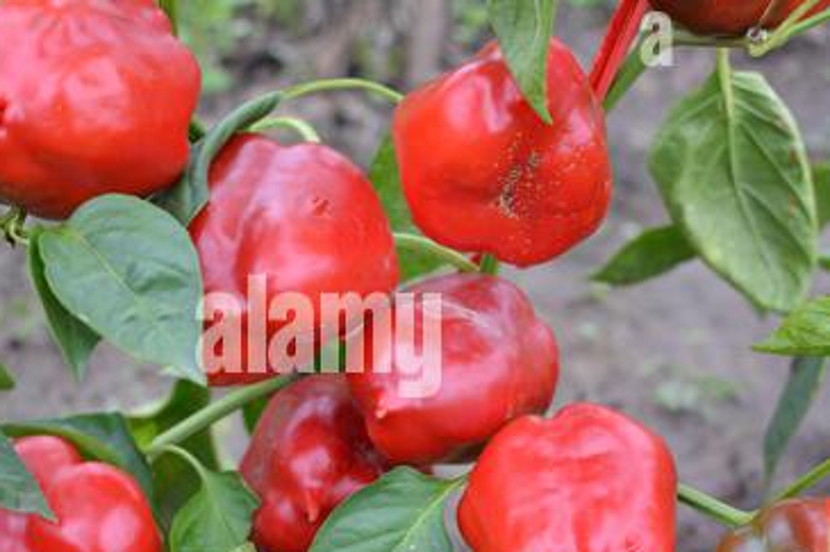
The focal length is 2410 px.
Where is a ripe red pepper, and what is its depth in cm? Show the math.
Location: (285, 248)
Opposite edges: (235, 385), (321, 146)
Size in pixels = √((321 − 235)² + (385 − 146)²) = 254 px
Real size ≈ 8.0 cm
Depth = focal length × real size ÷ size in pixels = 2410 × 8.0 ÷ 254 = 75.9 cm
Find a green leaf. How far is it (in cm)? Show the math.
Location: (742, 187)
Opposite edges: (706, 82), (785, 310)
Size in pixels = √((785 − 706)² + (310 − 82)²) = 241 px
Real size ≈ 9.0 cm
Depth = focal length × real size ÷ size in pixels = 2410 × 9.0 ÷ 241 = 90.0 cm
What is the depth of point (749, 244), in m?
0.900
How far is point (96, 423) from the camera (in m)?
0.826
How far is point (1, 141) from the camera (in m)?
0.735
